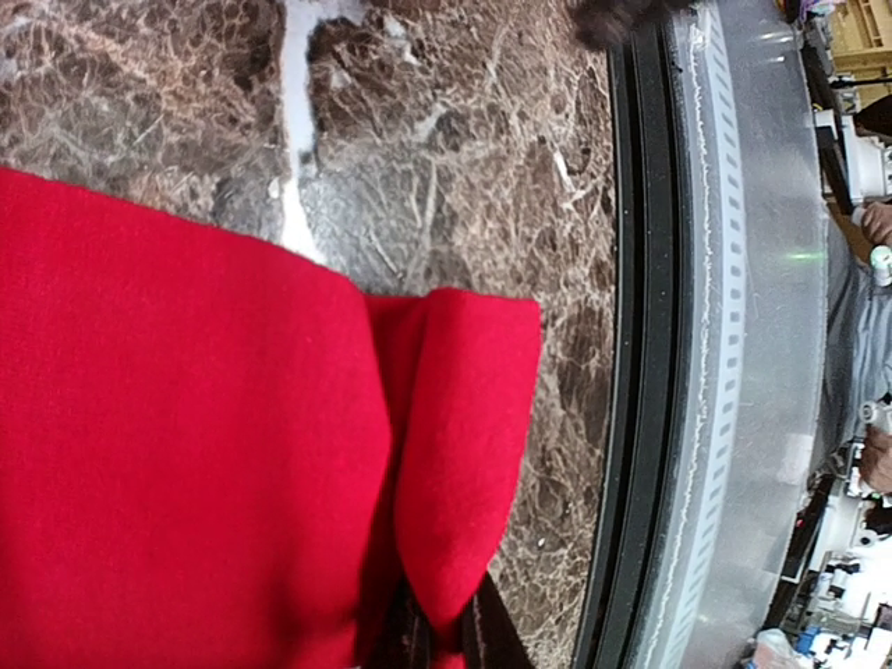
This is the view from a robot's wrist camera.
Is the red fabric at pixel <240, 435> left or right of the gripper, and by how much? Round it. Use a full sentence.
With respect to the gripper tips, the lateral displacement of the red fabric at pixel <240, 435> is 0.03 meters left.
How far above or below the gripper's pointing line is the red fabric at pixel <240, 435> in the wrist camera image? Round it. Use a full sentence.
According to the wrist camera, the red fabric at pixel <240, 435> sits relative to the claw's center line at 0.04 meters up.
